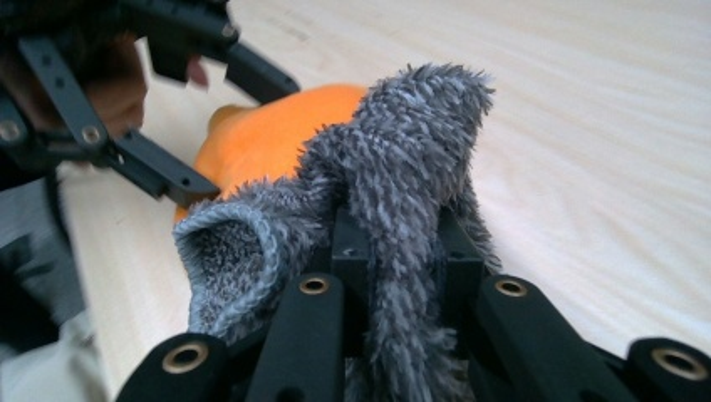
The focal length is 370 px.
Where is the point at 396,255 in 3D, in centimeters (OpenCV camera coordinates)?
(0.9, 1.1, 7.8)

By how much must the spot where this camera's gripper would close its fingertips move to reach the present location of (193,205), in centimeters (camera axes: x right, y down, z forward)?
(-6.9, -0.7, 2.4)

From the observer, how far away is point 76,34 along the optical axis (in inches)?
5.81

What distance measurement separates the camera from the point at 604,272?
6.90 inches

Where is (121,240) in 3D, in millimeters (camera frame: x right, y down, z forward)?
(-155, 25, 241)

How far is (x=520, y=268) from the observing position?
0.602 ft

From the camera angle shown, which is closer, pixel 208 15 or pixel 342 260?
pixel 342 260

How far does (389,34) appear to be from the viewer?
36.3cm

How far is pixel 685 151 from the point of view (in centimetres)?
21.4

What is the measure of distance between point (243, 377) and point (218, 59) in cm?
15.1

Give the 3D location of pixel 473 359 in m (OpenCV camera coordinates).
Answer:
(0.024, 0.032, 0.074)

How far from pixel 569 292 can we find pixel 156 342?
8.24 inches

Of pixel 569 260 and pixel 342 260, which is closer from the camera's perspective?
pixel 342 260

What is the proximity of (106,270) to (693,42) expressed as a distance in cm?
45.0

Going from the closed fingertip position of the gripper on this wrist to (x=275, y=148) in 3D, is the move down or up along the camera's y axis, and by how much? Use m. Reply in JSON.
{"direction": "up", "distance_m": 0.029}

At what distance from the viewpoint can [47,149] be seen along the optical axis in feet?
0.408

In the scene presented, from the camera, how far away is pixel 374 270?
0.260ft

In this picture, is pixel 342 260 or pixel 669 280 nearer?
pixel 342 260

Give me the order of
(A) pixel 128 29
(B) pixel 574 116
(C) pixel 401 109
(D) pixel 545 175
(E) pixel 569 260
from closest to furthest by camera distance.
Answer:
(C) pixel 401 109, (A) pixel 128 29, (E) pixel 569 260, (D) pixel 545 175, (B) pixel 574 116

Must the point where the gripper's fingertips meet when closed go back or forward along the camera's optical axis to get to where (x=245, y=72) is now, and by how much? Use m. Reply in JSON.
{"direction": "forward", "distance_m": 0.059}

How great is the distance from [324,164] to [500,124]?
0.197 metres

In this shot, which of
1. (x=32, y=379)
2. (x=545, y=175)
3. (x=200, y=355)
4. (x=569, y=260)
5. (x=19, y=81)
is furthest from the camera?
(x=32, y=379)

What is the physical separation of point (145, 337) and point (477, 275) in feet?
0.622

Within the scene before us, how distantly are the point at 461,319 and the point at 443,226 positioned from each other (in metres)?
0.021

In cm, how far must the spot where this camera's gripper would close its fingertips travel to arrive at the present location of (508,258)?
10.6

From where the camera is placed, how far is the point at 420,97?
8.9 centimetres

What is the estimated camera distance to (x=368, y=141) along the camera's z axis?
8.5 centimetres
